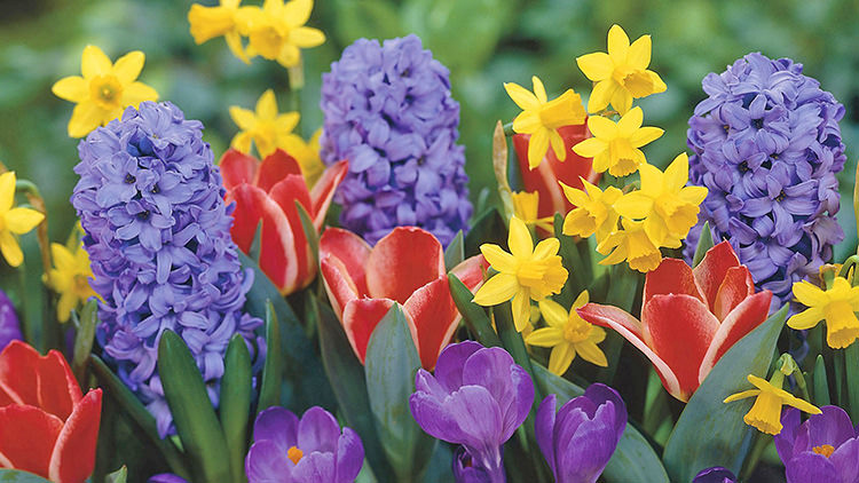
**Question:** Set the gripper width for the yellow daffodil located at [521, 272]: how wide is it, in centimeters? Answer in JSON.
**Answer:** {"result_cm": 4.2}

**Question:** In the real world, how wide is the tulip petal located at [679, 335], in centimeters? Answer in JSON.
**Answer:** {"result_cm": 3.5}

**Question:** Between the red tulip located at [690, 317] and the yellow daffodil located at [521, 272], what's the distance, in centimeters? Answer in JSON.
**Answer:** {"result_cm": 8.3}

